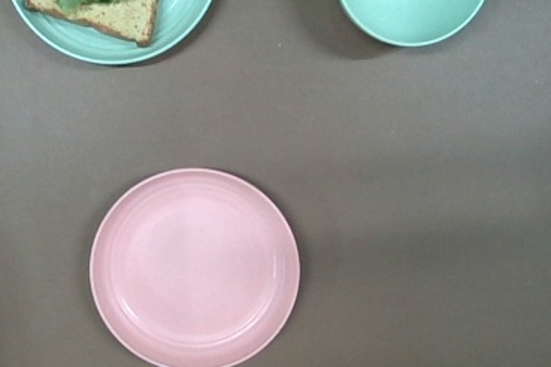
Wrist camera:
Please check if the pink plate at 194,258's width goes beyond 8 centimeters. Answer in JSON. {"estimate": true}
Camera distance of the pink plate at 194,258? Use centimetres. Roughly is fine. Answer in JSON. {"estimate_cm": 56}
